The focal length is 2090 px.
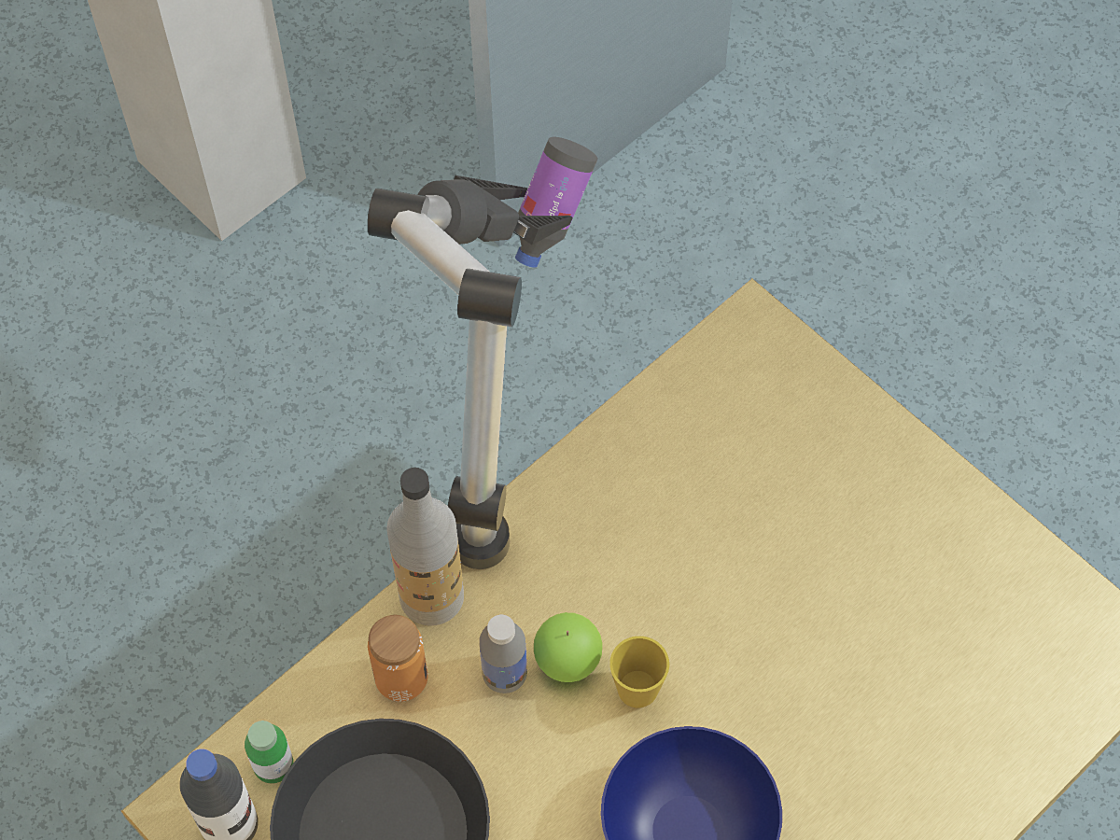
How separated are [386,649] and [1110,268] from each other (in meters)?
1.607

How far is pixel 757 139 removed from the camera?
11.483ft

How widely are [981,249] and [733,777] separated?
1.360 m

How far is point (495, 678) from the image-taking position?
92.77 inches

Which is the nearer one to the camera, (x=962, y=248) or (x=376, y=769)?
(x=376, y=769)

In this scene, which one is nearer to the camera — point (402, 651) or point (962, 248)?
point (402, 651)

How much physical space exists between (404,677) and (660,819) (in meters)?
0.325

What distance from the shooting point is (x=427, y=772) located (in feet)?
7.695

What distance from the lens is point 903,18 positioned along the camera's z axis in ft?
11.881

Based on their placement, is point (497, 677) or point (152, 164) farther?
point (152, 164)

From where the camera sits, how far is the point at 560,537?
97.94 inches

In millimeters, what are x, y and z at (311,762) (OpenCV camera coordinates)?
(-277, 380, 2323)

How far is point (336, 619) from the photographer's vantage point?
10.138 feet

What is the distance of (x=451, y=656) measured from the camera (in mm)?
2416

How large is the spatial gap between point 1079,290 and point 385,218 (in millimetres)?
1478

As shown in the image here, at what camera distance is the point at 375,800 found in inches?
91.74

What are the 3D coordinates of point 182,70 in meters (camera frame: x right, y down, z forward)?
(-0.547, -0.506, 3.025)
